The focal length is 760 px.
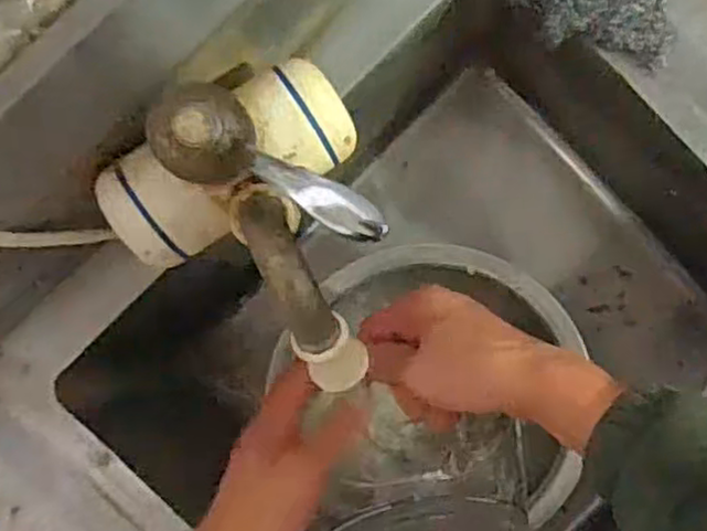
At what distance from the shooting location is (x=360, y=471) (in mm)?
483

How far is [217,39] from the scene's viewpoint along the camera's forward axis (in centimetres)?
43.2

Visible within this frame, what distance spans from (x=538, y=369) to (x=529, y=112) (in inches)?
14.63

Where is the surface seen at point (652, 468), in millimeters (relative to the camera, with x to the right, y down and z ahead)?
(154, 105, 366)

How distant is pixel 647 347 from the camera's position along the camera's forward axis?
72.9cm

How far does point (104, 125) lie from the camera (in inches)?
16.89

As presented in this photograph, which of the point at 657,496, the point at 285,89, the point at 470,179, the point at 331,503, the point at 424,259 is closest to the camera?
the point at 657,496

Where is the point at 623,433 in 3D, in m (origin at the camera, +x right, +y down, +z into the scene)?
(0.143, 0.088, 0.378)

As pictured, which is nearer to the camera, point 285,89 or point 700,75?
point 285,89

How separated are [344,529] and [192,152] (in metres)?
0.252

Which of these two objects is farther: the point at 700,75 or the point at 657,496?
the point at 700,75

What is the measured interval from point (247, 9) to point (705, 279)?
503 millimetres

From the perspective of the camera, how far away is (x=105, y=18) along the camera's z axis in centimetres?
40.5

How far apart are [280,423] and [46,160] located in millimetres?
193

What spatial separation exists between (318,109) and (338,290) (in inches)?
8.82

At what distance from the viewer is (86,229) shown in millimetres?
461

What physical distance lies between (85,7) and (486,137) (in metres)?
0.418

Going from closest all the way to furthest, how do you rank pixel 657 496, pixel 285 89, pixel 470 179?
pixel 657 496 → pixel 285 89 → pixel 470 179

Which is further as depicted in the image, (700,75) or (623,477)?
(700,75)

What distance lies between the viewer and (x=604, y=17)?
1.594 ft

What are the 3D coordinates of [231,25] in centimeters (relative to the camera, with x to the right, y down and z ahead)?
(-6.0, -12.5, 43.2)

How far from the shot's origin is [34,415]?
0.547 m

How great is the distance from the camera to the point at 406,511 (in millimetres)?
488
